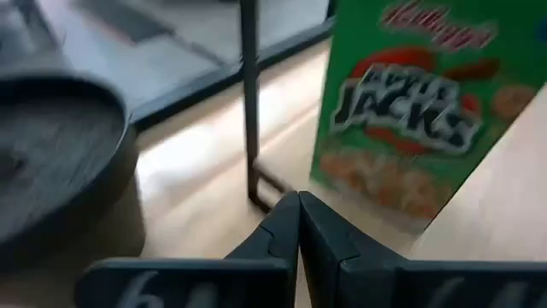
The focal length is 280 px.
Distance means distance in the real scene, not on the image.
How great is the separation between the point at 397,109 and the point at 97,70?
2364 mm

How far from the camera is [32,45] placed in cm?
220.3

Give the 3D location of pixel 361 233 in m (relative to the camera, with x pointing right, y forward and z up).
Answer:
(0.022, 0.071, -0.020)

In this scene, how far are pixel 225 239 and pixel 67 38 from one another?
9.638ft

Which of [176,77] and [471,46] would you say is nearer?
[471,46]

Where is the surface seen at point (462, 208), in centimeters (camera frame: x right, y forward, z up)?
(11.8, 17.2, -3.3)

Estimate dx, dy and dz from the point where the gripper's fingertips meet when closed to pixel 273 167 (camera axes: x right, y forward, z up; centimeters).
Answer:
(-1.2, 9.0, 1.1)

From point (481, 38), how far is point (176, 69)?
7.090 ft

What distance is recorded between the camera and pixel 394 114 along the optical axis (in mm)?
121

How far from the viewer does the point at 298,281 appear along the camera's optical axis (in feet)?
0.554

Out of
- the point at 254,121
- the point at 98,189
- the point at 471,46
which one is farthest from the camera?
the point at 254,121

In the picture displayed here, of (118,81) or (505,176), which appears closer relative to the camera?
(505,176)

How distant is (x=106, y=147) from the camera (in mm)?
142

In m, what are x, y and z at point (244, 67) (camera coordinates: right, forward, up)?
(-0.016, 0.141, 0.046)

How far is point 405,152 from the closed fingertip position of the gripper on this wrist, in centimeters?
5.9

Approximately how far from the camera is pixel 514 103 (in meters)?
0.093

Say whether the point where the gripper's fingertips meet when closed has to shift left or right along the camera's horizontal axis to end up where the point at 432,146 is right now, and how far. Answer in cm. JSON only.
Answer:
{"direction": "right", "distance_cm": 5.8}

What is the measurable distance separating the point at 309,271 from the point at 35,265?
0.108 meters

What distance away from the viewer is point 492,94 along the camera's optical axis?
0.095m

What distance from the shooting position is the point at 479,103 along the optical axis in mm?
99

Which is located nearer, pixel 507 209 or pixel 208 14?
pixel 507 209

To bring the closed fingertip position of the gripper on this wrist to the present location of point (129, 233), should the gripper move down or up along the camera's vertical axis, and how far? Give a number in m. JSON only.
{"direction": "down", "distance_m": 0.027}

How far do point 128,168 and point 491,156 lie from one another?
250 millimetres

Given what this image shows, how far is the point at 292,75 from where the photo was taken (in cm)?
37.2

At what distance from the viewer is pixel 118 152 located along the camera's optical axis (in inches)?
4.93

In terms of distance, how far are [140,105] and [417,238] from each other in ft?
0.918

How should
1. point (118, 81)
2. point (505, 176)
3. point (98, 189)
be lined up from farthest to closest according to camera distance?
point (118, 81), point (505, 176), point (98, 189)
